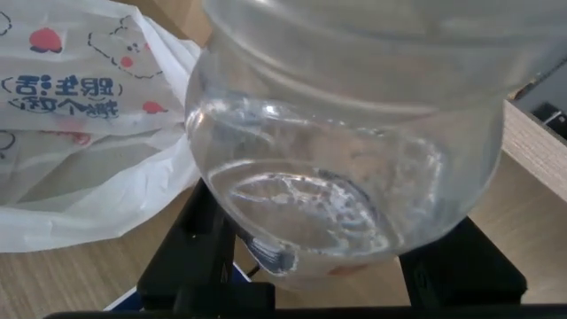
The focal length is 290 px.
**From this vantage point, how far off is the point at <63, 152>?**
27.9 centimeters

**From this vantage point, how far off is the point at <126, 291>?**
23.4 centimeters

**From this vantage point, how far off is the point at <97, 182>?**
28.1 centimeters

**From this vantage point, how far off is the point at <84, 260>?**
23.6 centimeters

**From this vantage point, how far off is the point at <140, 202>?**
23.5 centimeters

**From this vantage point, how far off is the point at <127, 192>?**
23.9 centimeters

